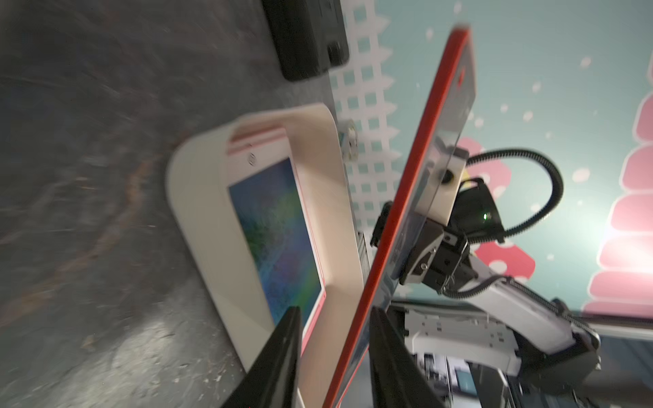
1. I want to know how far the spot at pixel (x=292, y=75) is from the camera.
381 millimeters
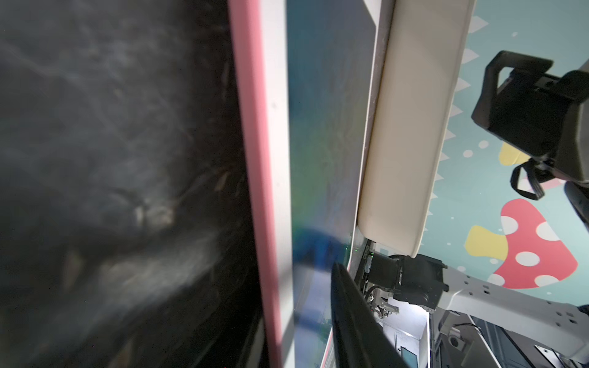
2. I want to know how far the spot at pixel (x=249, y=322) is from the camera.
66 millimeters
